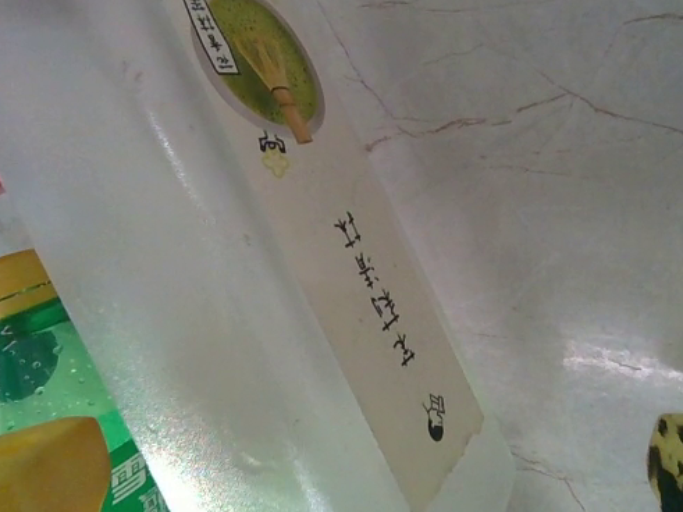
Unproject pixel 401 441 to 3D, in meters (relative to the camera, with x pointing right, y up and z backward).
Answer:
(0.010, -0.031, -0.092)

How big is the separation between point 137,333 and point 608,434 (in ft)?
0.323

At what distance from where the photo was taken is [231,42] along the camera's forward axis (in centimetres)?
9.3

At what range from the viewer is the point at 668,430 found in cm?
8.6

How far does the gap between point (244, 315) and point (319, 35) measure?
0.070 m

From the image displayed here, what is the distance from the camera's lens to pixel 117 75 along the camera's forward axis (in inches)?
3.42

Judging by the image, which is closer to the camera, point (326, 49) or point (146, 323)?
point (146, 323)

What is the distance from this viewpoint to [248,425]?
9.0 centimetres

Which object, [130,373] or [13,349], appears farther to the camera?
[13,349]

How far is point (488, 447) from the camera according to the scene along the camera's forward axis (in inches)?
4.38

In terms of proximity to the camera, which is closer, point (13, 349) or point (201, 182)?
point (201, 182)

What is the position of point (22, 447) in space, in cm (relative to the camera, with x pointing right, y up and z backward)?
(-4.6, -2.8, -8.2)

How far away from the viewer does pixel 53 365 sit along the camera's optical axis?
16.5cm

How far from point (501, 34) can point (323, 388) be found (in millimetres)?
74

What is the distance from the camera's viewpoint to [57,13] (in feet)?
0.293

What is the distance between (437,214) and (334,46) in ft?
0.146

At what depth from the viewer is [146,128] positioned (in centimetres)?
8.7

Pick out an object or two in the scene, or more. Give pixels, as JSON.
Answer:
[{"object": "clear bottle", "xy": [209, 265]}]
